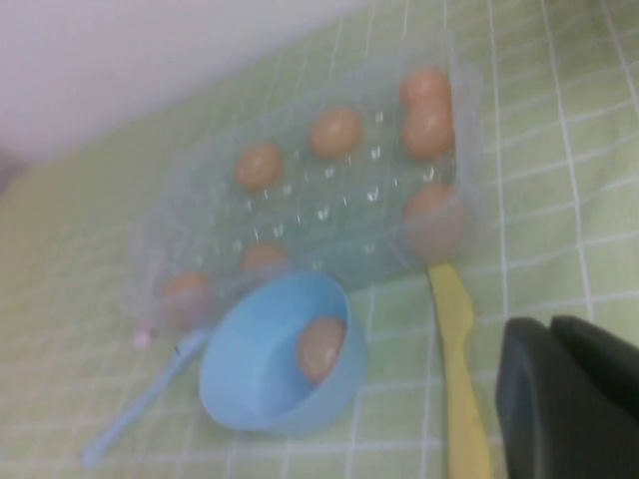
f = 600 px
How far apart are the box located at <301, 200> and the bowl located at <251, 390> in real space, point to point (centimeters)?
20.4
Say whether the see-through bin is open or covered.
The bin is open at the top.
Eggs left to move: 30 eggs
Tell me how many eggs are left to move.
30 eggs
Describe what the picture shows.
A see-through bin holding several brownish-orange egg-like objects sits on a surface with grid lines, beside a blue bowl with one more inside and a long yellow object, with a dark gripper part at the lower right.
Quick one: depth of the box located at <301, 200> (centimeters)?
57.3
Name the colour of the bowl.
The bowl is blue.
